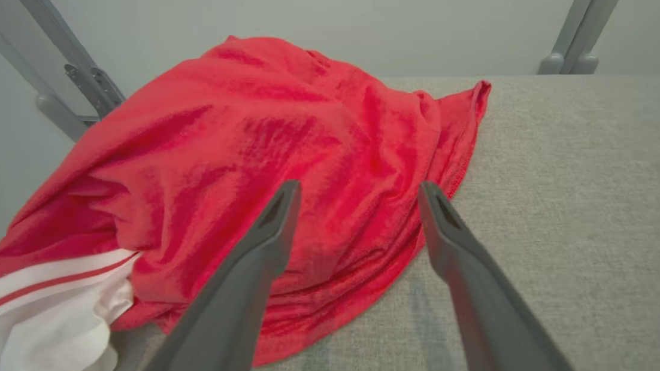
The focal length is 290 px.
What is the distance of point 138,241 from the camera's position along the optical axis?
0.15 meters

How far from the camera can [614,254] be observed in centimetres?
14.4

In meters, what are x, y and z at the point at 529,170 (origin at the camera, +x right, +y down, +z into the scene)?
(0.134, -0.010, 0.186)

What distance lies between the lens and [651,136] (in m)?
0.19

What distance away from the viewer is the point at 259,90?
0.593 ft

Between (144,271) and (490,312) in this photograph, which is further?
(144,271)

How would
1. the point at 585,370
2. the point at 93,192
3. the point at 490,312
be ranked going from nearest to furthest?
1. the point at 490,312
2. the point at 585,370
3. the point at 93,192

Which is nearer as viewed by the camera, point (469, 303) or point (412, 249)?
point (469, 303)

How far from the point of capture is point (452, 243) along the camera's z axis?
0.08m

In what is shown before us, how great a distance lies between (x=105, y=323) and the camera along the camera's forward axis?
148mm

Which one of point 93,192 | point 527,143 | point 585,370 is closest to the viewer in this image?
point 585,370

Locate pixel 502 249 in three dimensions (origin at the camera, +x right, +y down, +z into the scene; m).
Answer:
(0.097, 0.036, 0.158)

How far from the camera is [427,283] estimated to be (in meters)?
0.15

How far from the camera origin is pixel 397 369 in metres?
0.14

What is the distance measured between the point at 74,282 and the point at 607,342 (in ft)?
0.85

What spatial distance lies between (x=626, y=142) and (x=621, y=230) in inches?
3.24

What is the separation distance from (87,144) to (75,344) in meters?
0.10

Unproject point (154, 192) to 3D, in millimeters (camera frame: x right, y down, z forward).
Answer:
(-84, 3, 145)

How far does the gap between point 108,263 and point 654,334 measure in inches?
10.85

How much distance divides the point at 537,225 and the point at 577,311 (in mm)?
48

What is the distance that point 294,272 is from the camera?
0.13 m

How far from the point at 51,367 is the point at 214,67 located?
17.1cm
